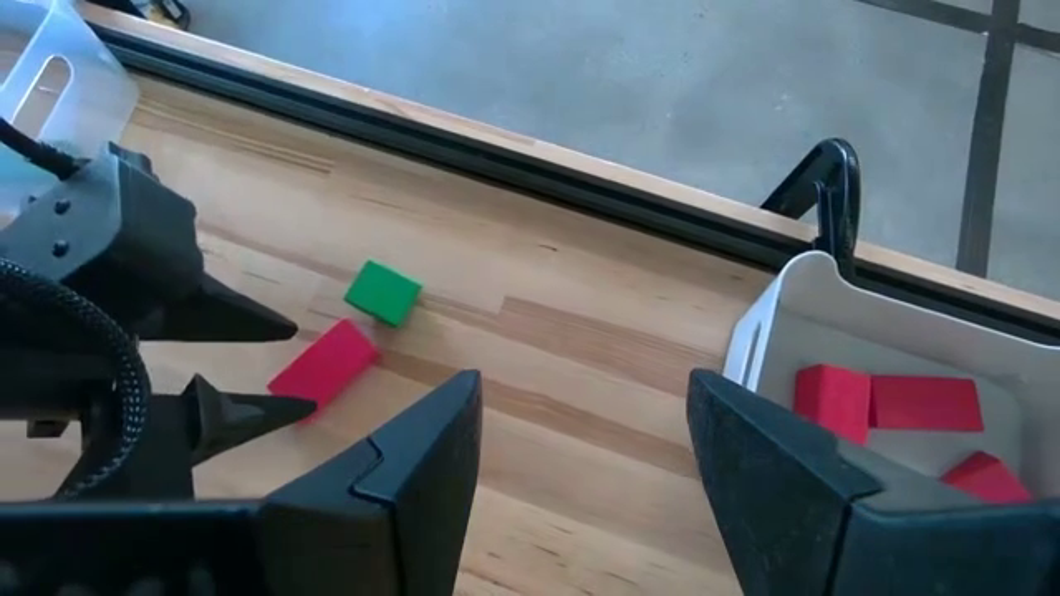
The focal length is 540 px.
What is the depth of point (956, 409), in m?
0.315
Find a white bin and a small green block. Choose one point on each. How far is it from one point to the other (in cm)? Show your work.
White bin: at (819, 322), depth ≈ 34.0 cm
Small green block: at (381, 292), depth ≈ 32.8 cm
Gap in the image plane ≈ 27.6 cm
Depth gap = 34.0 - 32.8 = 1.2 cm
Straight-line distance = √(gap in the image plane² + depth gap²) = √(27.6² + 1.2²) = 27.6 cm
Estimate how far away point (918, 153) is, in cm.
140.7
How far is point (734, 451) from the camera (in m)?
0.084
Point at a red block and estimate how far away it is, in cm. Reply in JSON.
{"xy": [833, 389], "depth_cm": 30.5}
